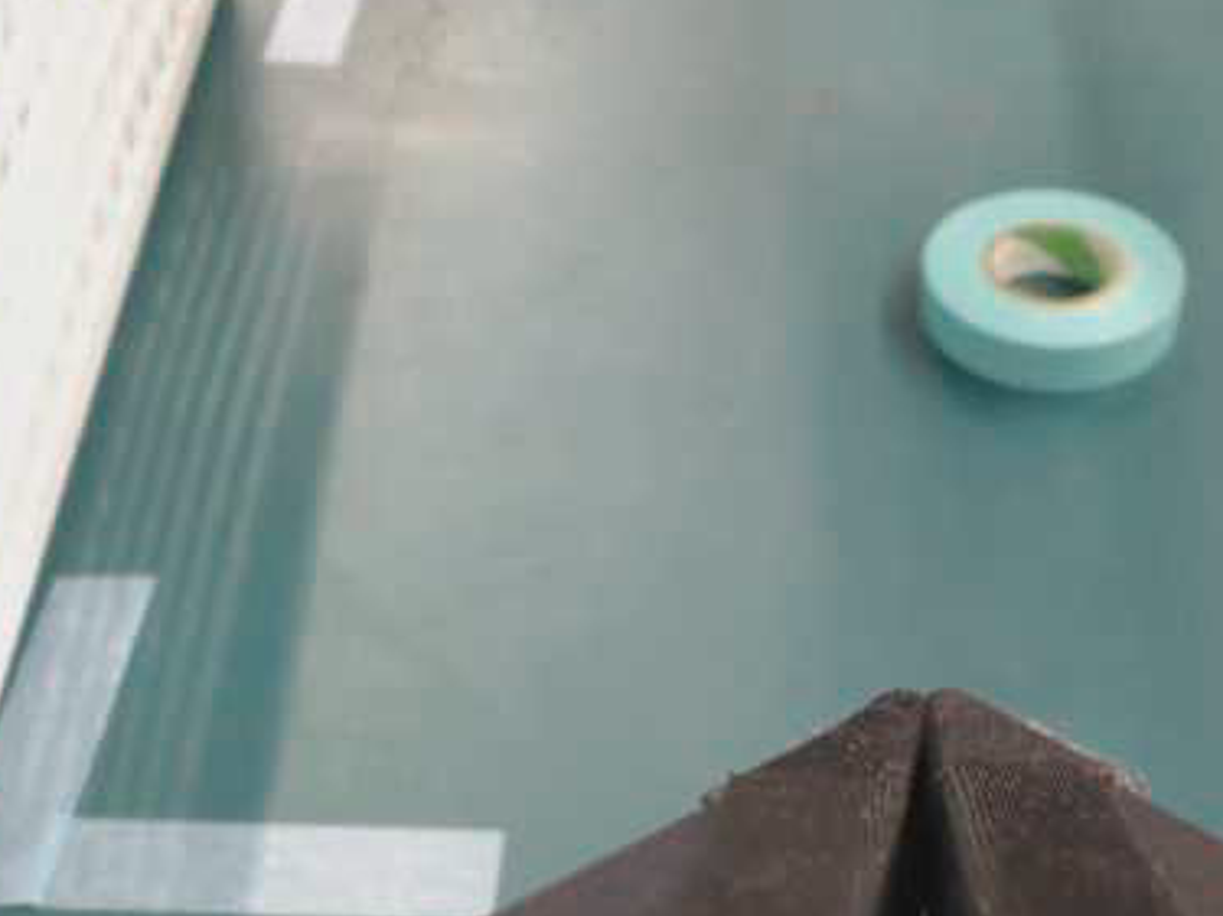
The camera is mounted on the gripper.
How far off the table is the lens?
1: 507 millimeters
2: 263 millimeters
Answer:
2: 263 millimeters
